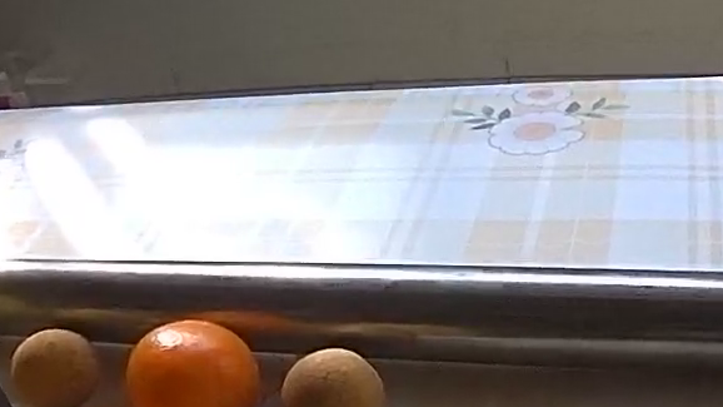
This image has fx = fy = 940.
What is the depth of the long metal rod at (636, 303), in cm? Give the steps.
Actual size ≈ 2.7 cm
Opposite edges: (635, 364), (637, 270)
Size in pixels = √((637 − 635)² + (364 − 270)²) = 94 px
Depth = focal length × actual size ÷ size in pixels = 940 × 2.7 ÷ 94 = 27.0 cm
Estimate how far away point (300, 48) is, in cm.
159.7
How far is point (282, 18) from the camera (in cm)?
156.7
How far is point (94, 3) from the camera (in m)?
1.635
